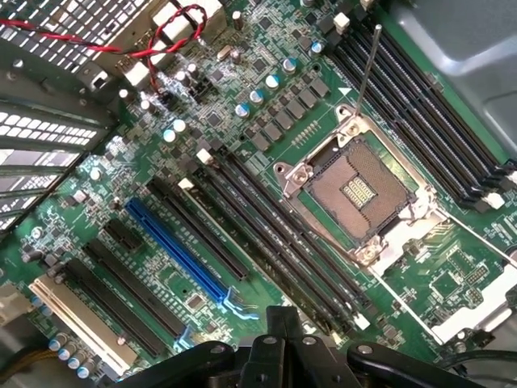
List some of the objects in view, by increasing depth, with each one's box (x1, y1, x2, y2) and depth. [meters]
- cylindrical capacitor: [232, 11, 244, 31]; 0.193 m
- cylindrical capacitor: [230, 49, 242, 65]; 0.195 m
- cylindrical capacitor: [175, 70, 191, 87]; 0.197 m
- cylindrical capacitor: [282, 58, 296, 74]; 0.199 m
- cylindrical capacitor: [249, 90, 264, 105]; 0.201 m
- cylindrical capacitor: [235, 103, 250, 118]; 0.202 m
- black PCIe slot: [146, 177, 249, 281]; 0.206 m
- blue PCIe slot: [124, 198, 258, 320]; 0.206 m
- white PCI slot: [29, 275, 137, 376]; 0.208 m
- black RAM slot: [103, 218, 143, 252]; 0.208 m
- black PCIe slot: [82, 238, 186, 337]; 0.209 m
- black PCIe slot: [64, 259, 166, 358]; 0.209 m
- green computer motherboard: [0, 0, 517, 375]; 0.210 m
- cylindrical capacitor: [22, 250, 44, 264]; 0.215 m
- cylindrical capacitor: [57, 342, 78, 361]; 0.217 m
- cylindrical capacitor: [67, 350, 87, 369]; 0.218 m
- cylindrical capacitor: [77, 359, 96, 379]; 0.219 m
- cylindrical capacitor: [48, 333, 69, 352]; 0.220 m
- black PCIe slot: [200, 174, 349, 330]; 0.221 m

